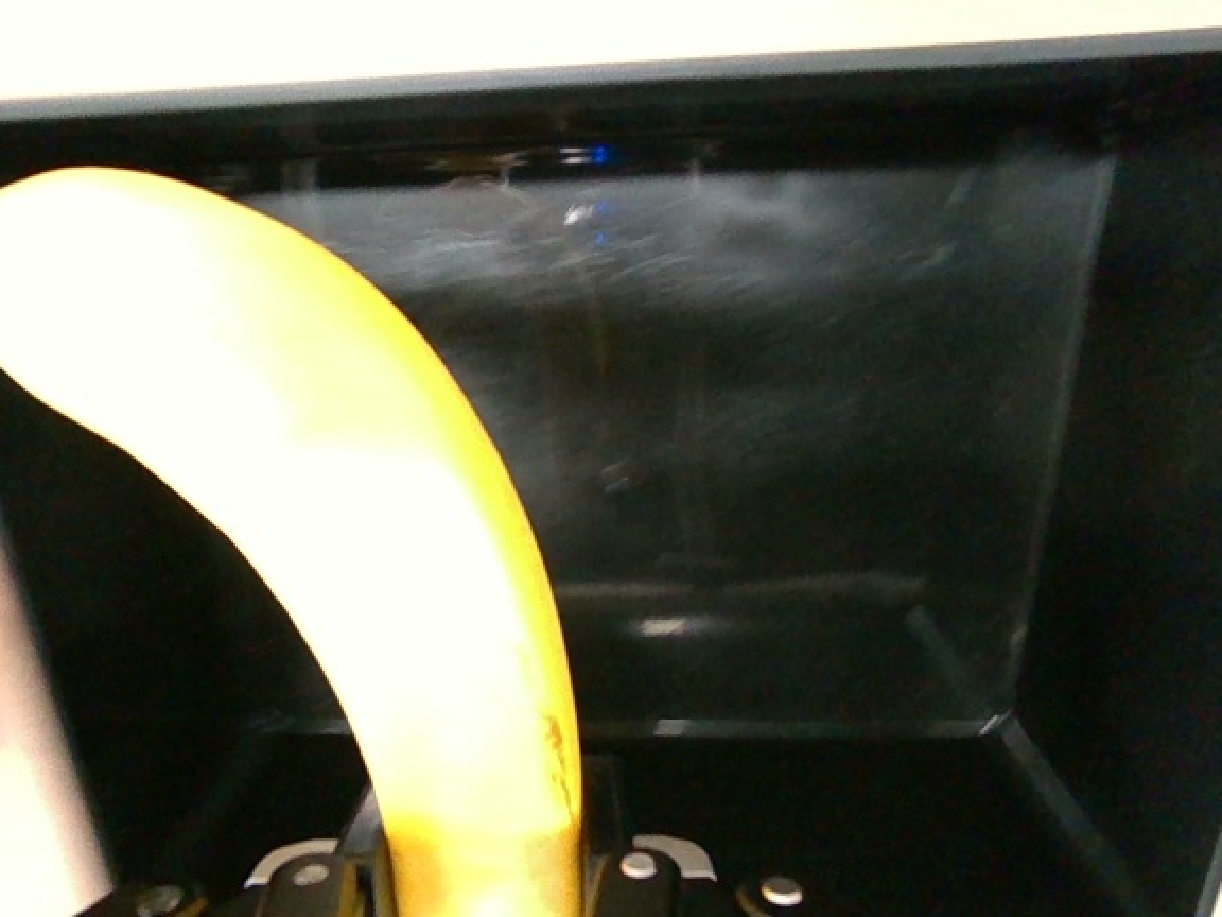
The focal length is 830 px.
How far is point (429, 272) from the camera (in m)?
0.27
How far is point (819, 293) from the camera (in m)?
0.26
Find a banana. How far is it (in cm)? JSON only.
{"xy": [187, 325], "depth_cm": 9.7}
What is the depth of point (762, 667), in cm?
31.5
